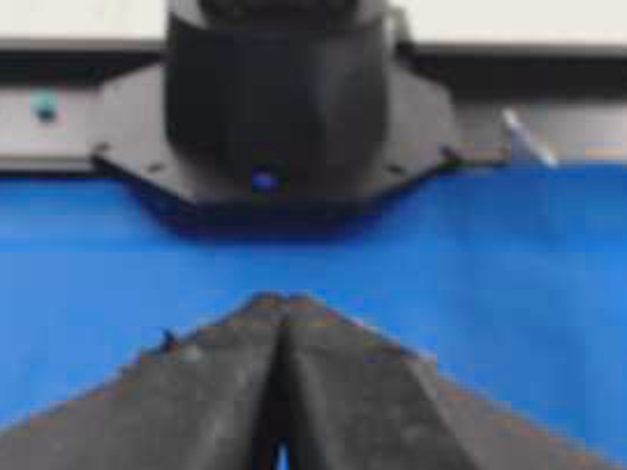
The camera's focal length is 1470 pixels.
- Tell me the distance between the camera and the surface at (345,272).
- ~741mm
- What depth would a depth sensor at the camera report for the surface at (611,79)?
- ~948mm
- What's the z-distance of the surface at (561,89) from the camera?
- ~941mm
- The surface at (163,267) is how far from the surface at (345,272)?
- ~92mm
